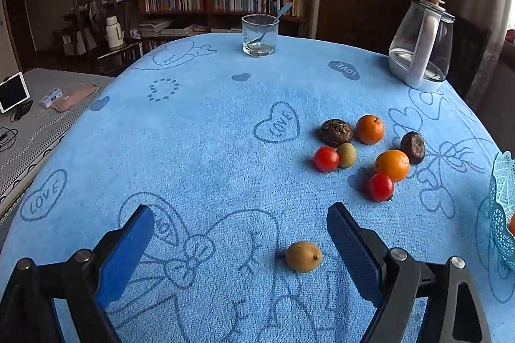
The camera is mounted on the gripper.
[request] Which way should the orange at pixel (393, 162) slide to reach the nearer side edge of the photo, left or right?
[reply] Right
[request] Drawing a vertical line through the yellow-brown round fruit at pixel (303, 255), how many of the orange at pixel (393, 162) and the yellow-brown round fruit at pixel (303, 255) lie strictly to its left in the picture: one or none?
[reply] None
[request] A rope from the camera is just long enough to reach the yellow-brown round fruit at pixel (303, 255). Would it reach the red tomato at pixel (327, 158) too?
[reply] No
